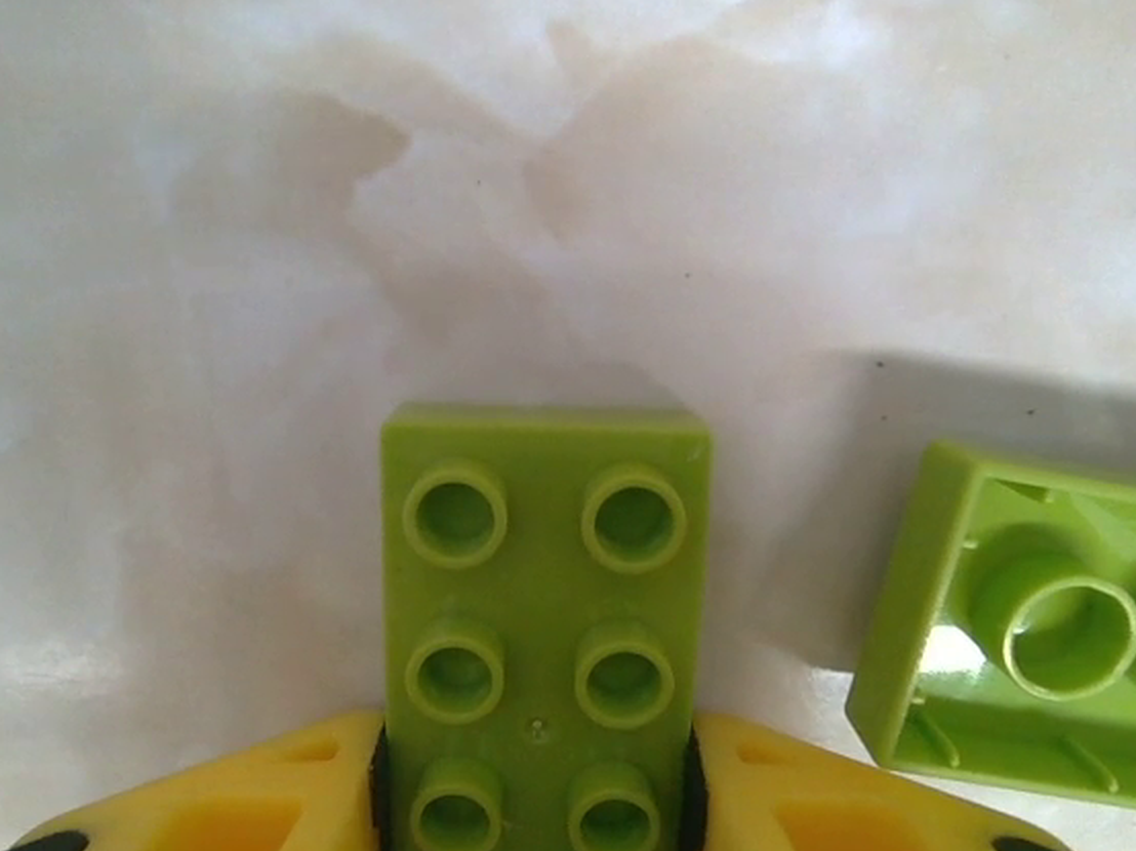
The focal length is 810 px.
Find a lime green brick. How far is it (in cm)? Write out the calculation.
Position in the image: (542, 528)
Endpoints: (388, 674), (694, 674)
Apparent span = 694 - 388 = 306 px
Real span ≈ 3.0 cm
Distance from the camera = focal length × real span / apparent span = 810 × 3.0 / 306 = 7.9 cm
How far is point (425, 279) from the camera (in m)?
0.080
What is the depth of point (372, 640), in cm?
9.0
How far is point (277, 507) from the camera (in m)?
0.086
